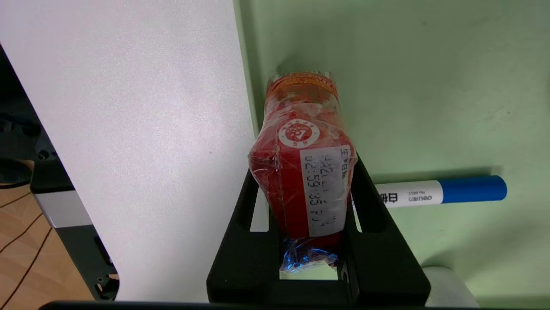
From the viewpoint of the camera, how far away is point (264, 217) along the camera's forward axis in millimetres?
196

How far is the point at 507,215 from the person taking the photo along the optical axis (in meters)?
0.20

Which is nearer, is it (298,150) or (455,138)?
(298,150)

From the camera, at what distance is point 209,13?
0.15 metres

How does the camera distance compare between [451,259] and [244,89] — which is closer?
[244,89]

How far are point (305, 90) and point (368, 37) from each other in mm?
76

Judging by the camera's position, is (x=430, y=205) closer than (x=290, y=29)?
No

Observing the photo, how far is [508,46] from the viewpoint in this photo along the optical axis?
15.0 cm

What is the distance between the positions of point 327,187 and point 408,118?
0.393ft

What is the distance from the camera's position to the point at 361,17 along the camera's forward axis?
14.7cm

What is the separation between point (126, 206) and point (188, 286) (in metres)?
0.09

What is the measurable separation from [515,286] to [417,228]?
0.11 m

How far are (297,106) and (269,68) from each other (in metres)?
0.08

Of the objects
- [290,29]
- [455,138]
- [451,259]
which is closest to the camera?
[290,29]

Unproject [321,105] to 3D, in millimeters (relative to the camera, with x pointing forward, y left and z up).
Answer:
(88, -14, 16)

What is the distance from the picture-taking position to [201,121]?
0.18m

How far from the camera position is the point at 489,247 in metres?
0.21

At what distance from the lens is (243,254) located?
7.5 centimetres

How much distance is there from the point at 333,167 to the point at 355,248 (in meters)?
0.02

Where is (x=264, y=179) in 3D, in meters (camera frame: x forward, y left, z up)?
(0.075, 0.003, -0.006)

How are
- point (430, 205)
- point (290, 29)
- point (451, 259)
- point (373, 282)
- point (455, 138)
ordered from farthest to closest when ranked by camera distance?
point (451, 259)
point (430, 205)
point (455, 138)
point (290, 29)
point (373, 282)

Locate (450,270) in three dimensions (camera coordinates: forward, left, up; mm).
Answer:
(219, -138, -90)

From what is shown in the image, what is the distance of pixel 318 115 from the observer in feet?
0.27
